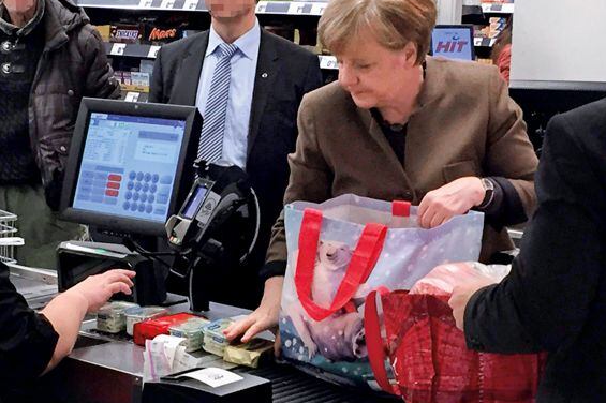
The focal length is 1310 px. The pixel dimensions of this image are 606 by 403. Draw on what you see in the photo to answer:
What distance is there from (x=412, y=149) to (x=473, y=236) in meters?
0.38

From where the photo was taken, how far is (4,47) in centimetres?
470

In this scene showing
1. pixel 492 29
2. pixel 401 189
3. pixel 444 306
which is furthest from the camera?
pixel 492 29

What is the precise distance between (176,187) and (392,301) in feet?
2.79

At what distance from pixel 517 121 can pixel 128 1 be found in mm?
6796

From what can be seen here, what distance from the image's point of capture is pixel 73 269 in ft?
9.87

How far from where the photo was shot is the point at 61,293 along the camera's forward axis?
2.85 meters

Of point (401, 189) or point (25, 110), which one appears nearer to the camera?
point (401, 189)

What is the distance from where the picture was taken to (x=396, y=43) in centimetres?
246

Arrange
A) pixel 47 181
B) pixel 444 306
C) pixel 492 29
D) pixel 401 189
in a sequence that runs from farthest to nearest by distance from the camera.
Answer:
pixel 492 29 > pixel 47 181 > pixel 401 189 > pixel 444 306

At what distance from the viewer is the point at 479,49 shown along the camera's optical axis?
1065cm

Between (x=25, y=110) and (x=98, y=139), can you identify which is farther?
(x=25, y=110)

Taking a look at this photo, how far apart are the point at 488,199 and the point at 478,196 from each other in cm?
5

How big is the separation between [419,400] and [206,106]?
2.09m

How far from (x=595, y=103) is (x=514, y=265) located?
0.81 feet

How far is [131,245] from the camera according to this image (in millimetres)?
3041

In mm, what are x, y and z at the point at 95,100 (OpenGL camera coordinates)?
(-482, 236, -3095)

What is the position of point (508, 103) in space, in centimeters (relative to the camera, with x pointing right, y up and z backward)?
(42, 20, -267)

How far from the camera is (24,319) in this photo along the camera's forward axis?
2483 mm

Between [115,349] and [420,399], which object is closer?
[420,399]

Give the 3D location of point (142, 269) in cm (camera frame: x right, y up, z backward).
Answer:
(-37, -16, -300)

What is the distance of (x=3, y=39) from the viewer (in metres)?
4.72

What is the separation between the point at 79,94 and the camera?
15.3ft
